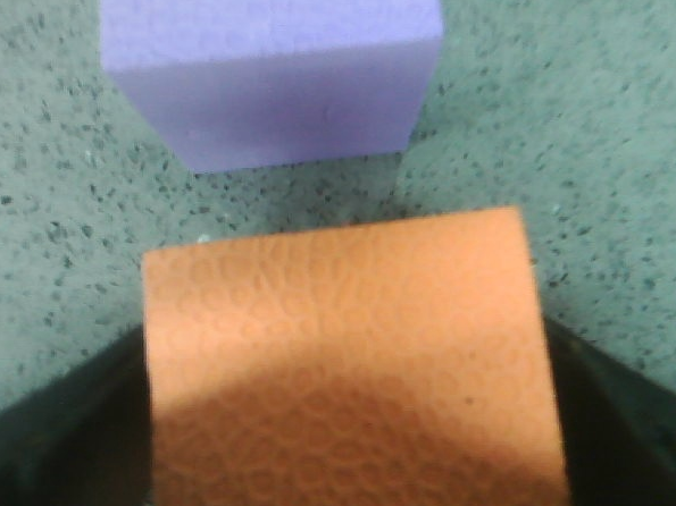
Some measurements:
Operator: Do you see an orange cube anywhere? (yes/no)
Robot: Yes
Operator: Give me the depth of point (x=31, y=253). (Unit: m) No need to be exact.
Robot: 0.15
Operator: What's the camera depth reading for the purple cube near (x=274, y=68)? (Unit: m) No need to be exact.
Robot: 0.10
